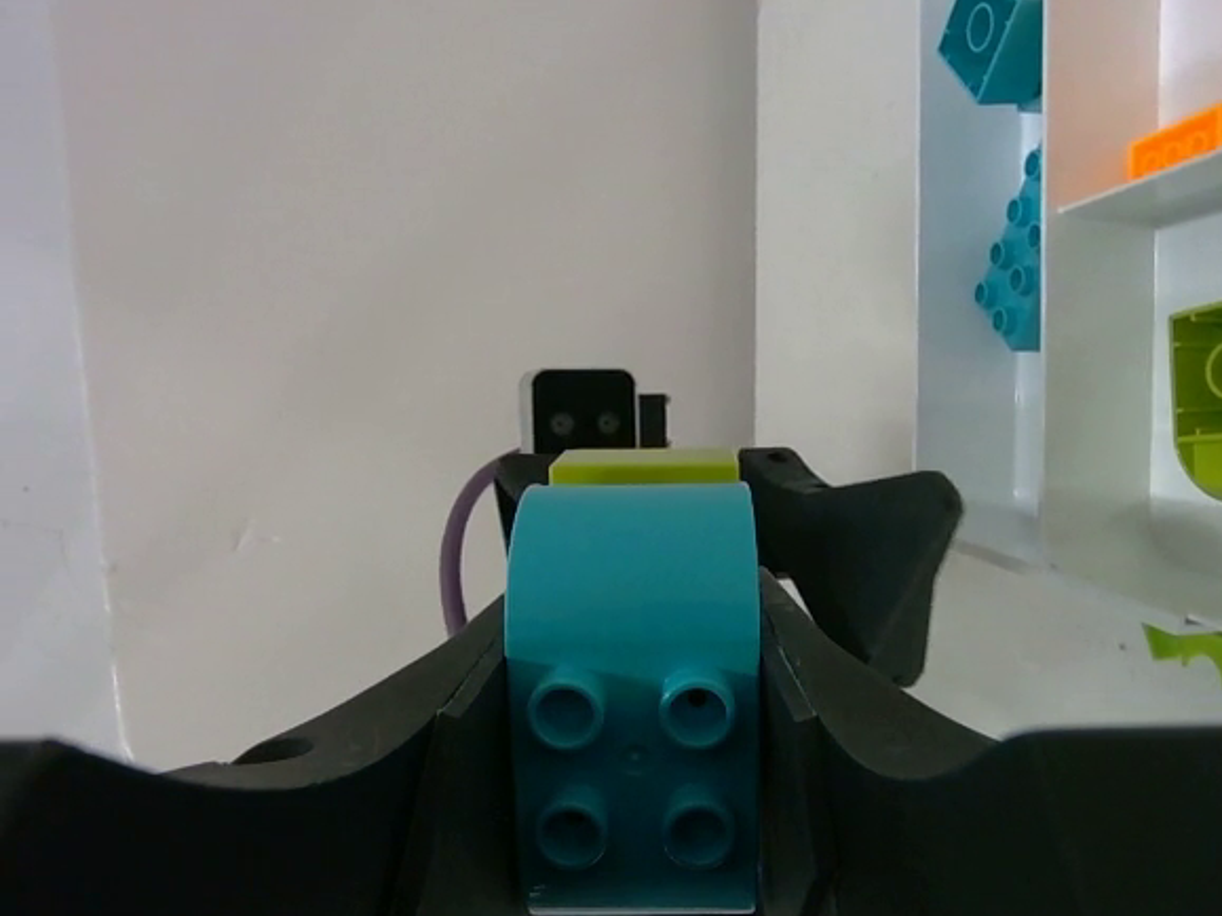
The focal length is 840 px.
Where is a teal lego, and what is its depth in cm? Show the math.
Position in the image: (629, 577)
Opposite edges: (632, 486), (632, 912)
Apparent size = 912 - 486 = 426 px
Actual size ~ 5.6 cm
Depth = focal length * actual size / apparent size = 840 * 5.6 / 426 = 11.0 cm
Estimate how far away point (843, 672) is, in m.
0.094
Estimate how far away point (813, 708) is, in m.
0.084
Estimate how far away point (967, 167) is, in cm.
29.7
